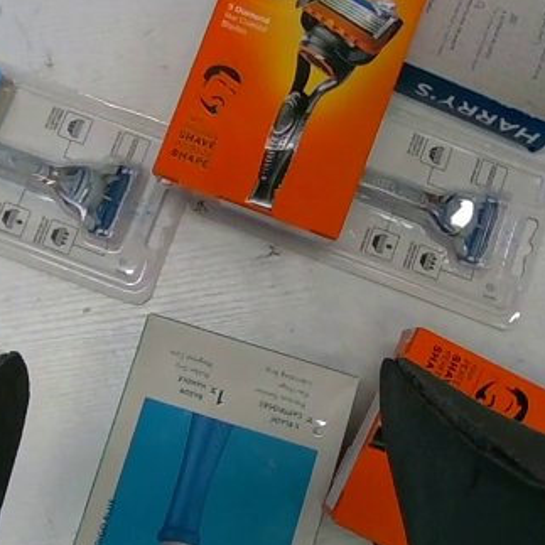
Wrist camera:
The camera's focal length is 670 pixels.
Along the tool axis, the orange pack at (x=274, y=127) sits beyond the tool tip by 19 centimetres.
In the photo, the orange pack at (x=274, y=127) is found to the right of the gripper.
